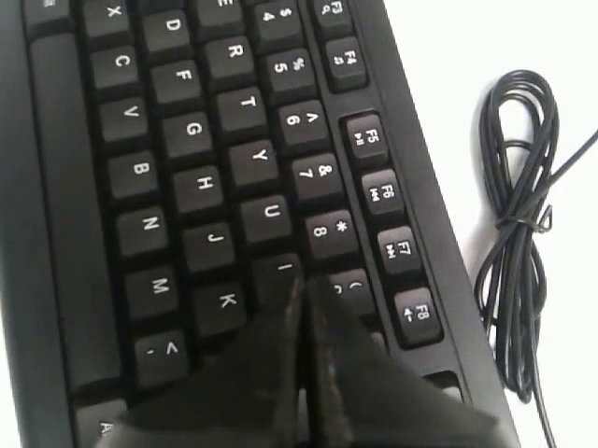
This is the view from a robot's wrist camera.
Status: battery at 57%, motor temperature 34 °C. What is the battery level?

The battery is at 57%.

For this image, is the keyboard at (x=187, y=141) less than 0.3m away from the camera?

yes

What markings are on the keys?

White letters, numbers and symbols.

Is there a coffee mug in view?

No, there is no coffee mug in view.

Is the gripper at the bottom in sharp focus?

No, it's blurry.

